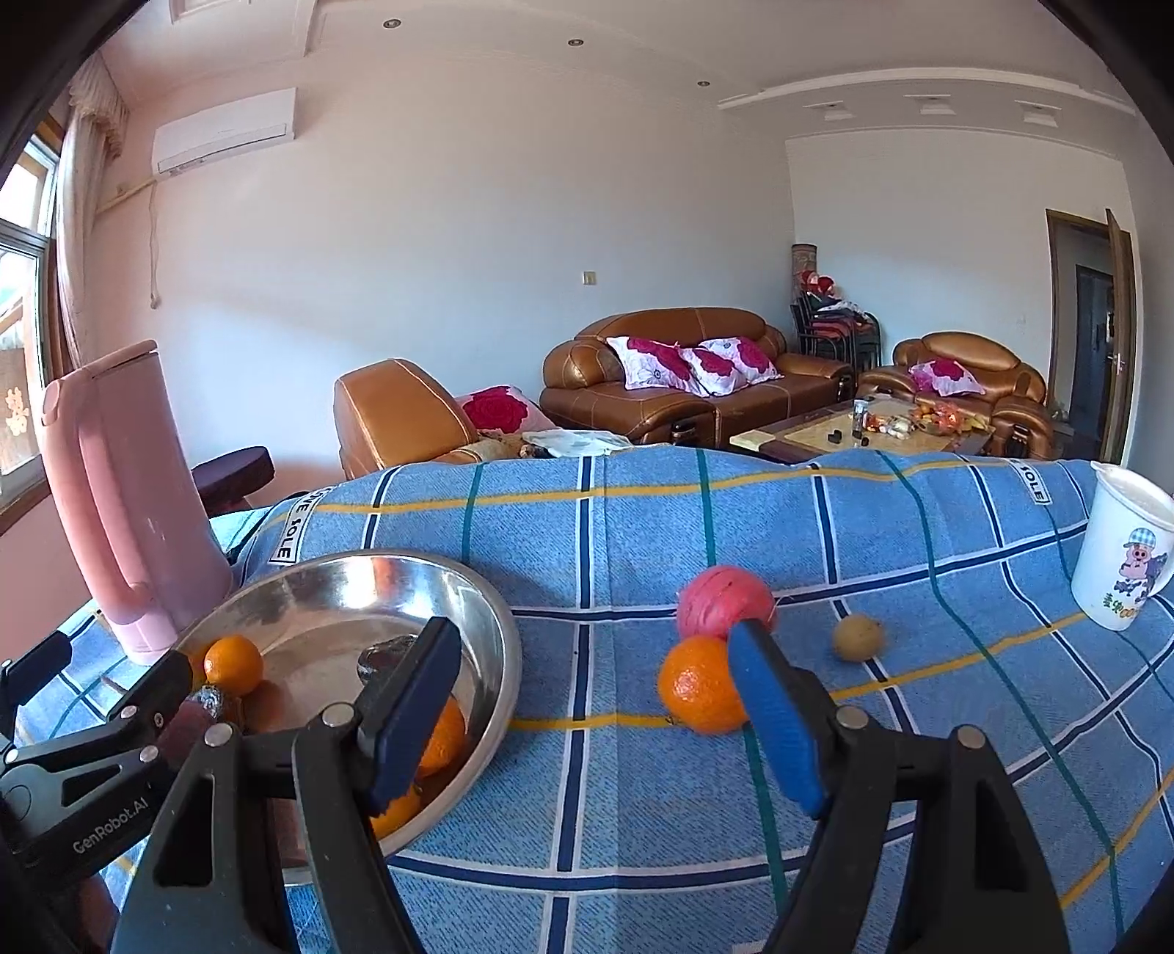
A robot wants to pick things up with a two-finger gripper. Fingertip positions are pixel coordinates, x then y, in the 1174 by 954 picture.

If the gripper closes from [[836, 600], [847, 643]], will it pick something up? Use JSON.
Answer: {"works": false, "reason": "finger_hits_object"}

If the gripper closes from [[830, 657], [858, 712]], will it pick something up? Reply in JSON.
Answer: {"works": false, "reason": "finger_hits_object"}

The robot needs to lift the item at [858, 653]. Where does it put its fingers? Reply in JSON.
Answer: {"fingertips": [[798, 654], [908, 641]]}

